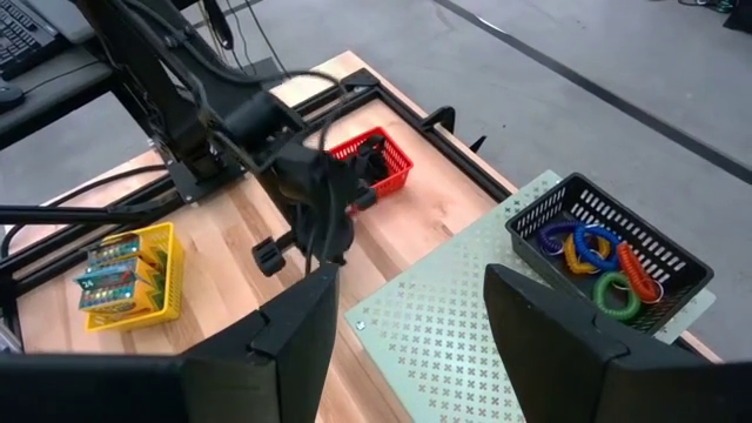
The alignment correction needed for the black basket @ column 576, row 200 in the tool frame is 21.5 cm right and 8.1 cm down.
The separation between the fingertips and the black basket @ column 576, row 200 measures 38.8 cm.
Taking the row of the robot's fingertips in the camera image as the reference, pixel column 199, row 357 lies below it.
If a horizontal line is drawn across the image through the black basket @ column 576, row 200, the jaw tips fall below it.
